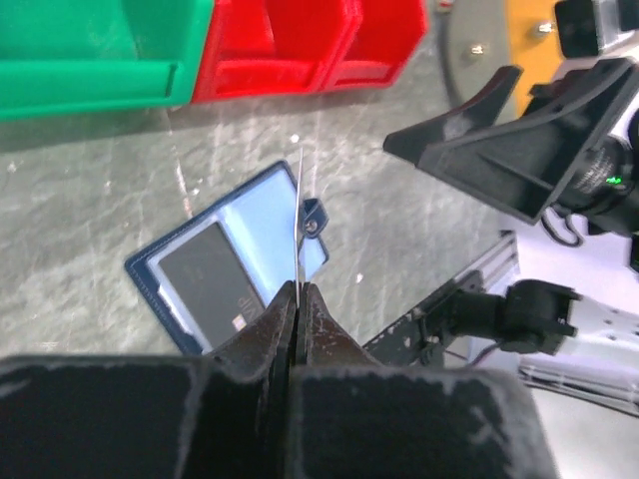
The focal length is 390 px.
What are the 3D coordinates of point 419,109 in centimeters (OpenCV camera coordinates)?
(13.2, -17.3, 50.8)

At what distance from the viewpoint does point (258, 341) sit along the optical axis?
0.283 ft

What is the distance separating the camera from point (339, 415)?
0.031 meters

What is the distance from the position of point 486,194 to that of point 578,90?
3.00 inches

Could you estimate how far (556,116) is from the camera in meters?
0.225

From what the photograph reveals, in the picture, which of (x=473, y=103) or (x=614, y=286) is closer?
(x=473, y=103)

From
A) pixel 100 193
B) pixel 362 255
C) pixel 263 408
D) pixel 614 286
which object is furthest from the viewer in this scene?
pixel 614 286

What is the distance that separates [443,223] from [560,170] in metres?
0.315

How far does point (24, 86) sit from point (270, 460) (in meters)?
0.194

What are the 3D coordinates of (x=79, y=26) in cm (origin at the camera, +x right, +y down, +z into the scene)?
(-13.9, -12.5, 22.4)

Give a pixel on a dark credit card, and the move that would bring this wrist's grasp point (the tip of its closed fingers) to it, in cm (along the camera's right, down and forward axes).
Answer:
(208, 282), offset (-8.2, 1.1, 13.6)

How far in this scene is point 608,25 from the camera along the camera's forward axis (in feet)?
0.813

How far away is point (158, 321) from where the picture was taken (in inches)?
10.24

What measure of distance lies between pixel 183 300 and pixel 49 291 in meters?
0.079

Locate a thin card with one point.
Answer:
(296, 231)

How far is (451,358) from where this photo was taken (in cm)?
56.8

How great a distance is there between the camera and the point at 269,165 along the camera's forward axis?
0.328m

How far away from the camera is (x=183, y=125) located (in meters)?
0.273

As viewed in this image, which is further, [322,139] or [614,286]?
[614,286]
